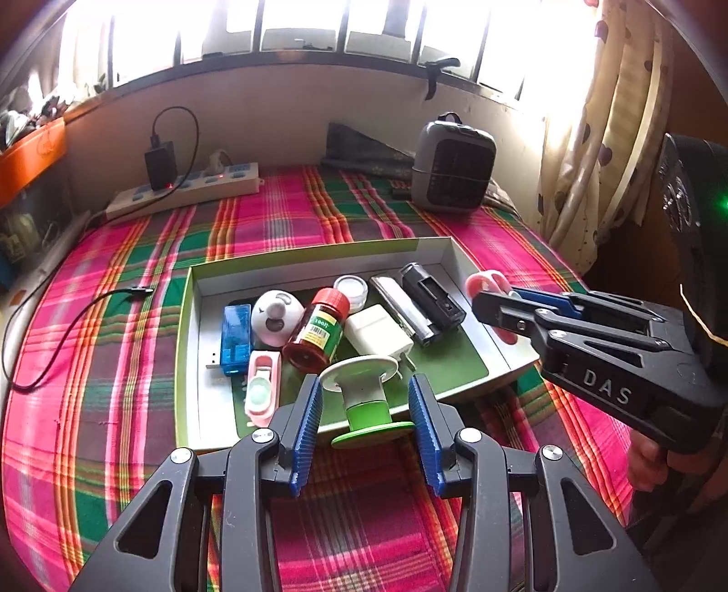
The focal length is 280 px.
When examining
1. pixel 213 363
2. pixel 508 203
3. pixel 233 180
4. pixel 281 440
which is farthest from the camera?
pixel 508 203

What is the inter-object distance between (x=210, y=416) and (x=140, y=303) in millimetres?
143

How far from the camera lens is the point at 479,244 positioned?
1.123 ft

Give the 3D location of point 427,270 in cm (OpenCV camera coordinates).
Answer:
(6.5, -4.0, 27.8)

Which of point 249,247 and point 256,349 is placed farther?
point 249,247

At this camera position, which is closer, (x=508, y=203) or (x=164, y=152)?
(x=164, y=152)

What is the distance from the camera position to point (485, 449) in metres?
0.070

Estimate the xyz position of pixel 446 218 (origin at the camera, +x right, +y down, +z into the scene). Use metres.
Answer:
(0.120, -0.131, 0.378)

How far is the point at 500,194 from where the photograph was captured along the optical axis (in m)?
0.461

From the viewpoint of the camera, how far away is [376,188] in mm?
418

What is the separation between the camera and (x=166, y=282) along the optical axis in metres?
0.225

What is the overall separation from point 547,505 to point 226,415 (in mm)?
173

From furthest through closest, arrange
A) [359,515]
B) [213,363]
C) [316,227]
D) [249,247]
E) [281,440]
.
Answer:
[316,227] → [249,247] → [213,363] → [359,515] → [281,440]

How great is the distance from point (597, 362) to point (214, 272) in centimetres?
24.8

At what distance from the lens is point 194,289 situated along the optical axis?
0.196 metres

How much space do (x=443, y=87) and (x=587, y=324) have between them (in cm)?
53.3

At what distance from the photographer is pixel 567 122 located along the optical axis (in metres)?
0.365

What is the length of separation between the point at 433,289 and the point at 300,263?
114mm

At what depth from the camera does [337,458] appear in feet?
0.495

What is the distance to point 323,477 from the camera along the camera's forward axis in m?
0.142

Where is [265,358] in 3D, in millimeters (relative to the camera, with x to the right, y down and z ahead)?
(-62, 31, 168)

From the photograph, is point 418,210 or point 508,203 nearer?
point 418,210

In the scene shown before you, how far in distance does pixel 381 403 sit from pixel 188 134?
0.507 metres
